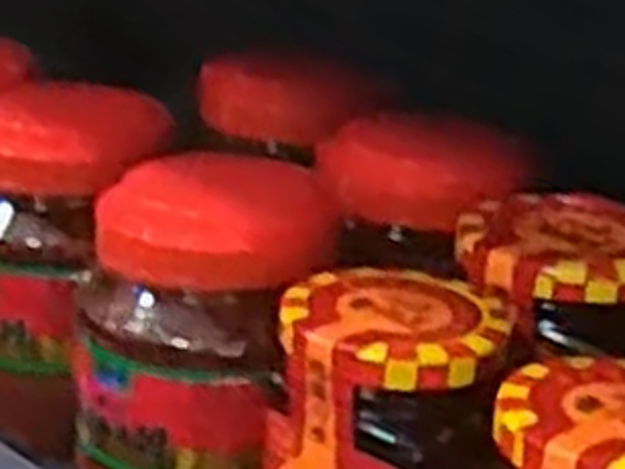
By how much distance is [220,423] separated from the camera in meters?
0.460

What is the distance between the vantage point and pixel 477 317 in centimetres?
41.1

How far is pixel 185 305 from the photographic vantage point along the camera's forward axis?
1.500ft

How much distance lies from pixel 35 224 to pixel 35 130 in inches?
1.24

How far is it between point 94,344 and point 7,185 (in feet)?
0.291

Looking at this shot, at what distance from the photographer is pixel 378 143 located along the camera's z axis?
535 millimetres

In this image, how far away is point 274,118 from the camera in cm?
60.9

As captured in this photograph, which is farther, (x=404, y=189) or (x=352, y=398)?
(x=404, y=189)

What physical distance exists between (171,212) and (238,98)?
147 millimetres

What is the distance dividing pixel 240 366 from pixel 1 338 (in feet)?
0.338

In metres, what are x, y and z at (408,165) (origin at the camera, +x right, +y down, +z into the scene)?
(0.032, -0.023, 0.536)

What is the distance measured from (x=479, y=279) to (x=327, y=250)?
5.5cm

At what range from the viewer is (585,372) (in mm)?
380

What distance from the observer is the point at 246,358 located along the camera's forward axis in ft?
1.498

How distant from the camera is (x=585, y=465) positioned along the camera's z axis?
33.9cm

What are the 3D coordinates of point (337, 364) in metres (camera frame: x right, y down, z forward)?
(0.006, 0.032, 0.388)

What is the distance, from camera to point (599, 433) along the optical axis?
0.349 m

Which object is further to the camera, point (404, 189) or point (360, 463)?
point (404, 189)

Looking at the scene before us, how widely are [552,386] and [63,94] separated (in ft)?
0.801

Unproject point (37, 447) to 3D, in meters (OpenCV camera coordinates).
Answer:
(-0.094, 0.073, 0.536)
